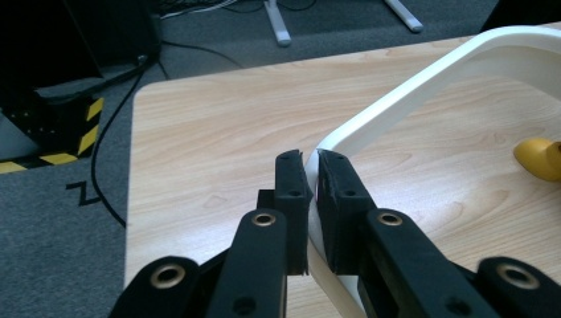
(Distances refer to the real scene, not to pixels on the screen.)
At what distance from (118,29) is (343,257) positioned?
1.409m

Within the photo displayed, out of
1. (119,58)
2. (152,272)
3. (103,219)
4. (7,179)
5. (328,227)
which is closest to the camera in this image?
(152,272)

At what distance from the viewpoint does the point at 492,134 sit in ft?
1.019

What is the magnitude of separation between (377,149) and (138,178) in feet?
0.783

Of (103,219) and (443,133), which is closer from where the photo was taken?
(443,133)

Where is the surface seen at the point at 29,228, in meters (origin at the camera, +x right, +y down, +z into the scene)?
(-0.774, 0.211, 0.876)

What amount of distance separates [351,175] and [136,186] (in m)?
0.238

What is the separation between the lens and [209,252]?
0.234 metres

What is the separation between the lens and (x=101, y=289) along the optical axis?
0.781m

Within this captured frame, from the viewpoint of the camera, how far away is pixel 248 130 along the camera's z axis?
1.013 feet

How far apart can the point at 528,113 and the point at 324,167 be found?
0.364 m

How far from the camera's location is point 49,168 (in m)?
0.999

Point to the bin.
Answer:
(404, 104)

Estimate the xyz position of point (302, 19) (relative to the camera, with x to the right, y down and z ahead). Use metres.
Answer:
(0.119, -0.799, 1.627)

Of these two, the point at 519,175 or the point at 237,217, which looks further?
the point at 519,175

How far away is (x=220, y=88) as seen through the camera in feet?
1.134

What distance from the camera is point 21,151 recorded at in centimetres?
100.6

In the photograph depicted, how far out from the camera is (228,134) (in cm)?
30.5

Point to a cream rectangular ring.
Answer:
[424, 85]
